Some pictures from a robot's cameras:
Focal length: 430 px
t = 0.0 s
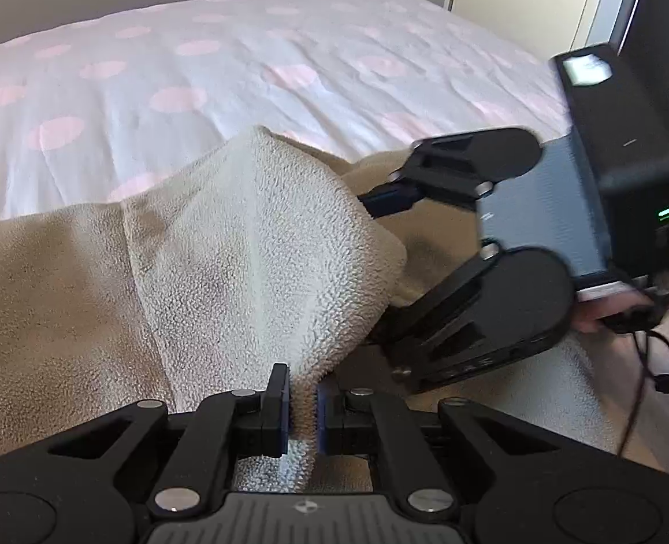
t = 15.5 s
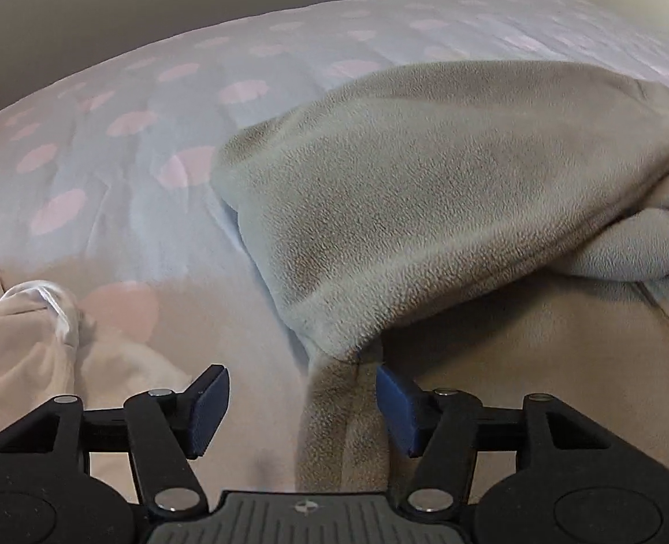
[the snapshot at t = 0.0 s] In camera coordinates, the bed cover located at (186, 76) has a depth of 47 centimetres.
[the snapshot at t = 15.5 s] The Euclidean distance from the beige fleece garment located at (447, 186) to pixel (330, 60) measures 40 centimetres.
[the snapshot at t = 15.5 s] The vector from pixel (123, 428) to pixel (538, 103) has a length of 32 centimetres.
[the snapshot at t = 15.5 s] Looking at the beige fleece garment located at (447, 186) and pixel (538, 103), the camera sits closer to the beige fleece garment located at (447, 186).
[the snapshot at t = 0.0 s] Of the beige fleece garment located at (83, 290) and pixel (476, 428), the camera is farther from the beige fleece garment located at (83, 290).
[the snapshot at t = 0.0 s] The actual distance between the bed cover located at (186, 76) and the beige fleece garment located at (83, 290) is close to 36 centimetres.
